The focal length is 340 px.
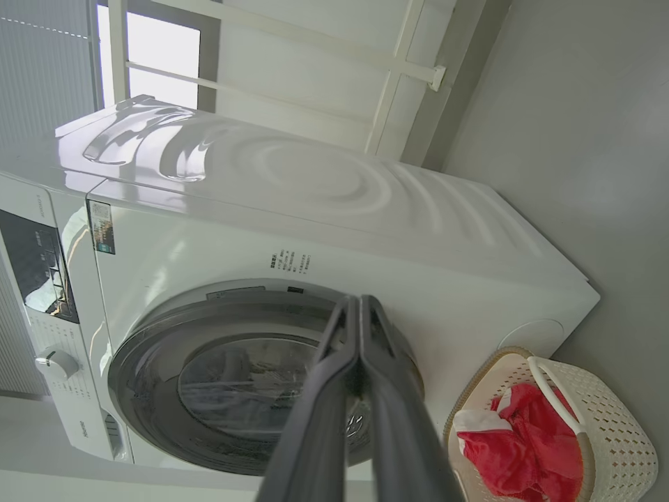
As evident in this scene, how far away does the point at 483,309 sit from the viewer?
46.2 centimetres

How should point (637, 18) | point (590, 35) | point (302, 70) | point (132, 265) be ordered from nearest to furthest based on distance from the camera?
point (132, 265), point (637, 18), point (590, 35), point (302, 70)

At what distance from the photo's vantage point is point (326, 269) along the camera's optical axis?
42.8cm

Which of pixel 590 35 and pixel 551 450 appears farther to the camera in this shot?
pixel 590 35

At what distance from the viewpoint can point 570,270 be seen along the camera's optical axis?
559 millimetres

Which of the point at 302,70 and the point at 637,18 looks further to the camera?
the point at 302,70

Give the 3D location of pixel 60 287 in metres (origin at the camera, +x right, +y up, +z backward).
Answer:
(-0.338, -0.045, -0.424)

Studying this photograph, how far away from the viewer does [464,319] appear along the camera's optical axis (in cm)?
46.7

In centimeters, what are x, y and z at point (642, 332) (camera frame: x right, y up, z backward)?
(45.0, -11.9, -46.5)

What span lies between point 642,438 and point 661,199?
34.3 centimetres

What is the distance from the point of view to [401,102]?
128.2 cm

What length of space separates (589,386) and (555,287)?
0.470ft

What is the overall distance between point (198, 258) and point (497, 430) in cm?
48.9

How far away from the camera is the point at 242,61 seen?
116.2 centimetres

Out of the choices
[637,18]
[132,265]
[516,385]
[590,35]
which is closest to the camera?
[132,265]

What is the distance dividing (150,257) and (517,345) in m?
0.517

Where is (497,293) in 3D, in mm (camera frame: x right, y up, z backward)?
(221, -58, -453)

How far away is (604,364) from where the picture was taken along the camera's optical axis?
1.675ft

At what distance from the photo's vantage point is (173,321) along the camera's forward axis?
410mm

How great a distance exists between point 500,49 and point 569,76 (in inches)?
16.91

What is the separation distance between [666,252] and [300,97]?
3.629 ft

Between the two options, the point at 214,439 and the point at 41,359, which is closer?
the point at 41,359

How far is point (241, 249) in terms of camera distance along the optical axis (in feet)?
1.379
